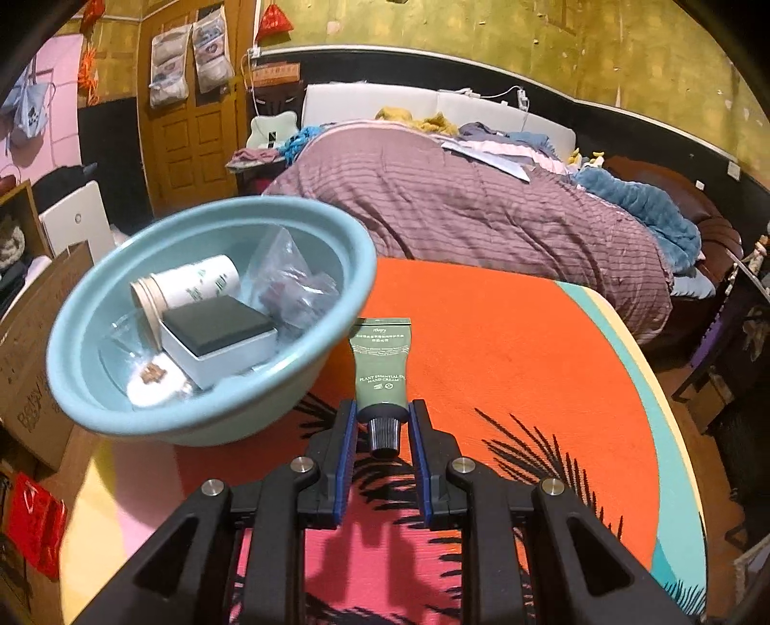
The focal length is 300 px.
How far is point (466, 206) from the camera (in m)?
0.54
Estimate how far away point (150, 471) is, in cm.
14.9
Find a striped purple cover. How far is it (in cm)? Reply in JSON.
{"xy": [423, 203], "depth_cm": 52.3}
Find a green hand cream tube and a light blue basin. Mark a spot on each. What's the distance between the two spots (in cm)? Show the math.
Green hand cream tube: pixel (380, 343), depth ≈ 14.6 cm
Light blue basin: pixel (332, 242), depth ≈ 23.4 cm
Gap across the image ≈ 8.9 cm
Depth gap = 23.4 − 14.6 = 8.8 cm
Straight-line distance = √(gap across the image² + depth gap²) = √(8.9² + 8.8²) = 12.5 cm
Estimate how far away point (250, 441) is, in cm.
18.1
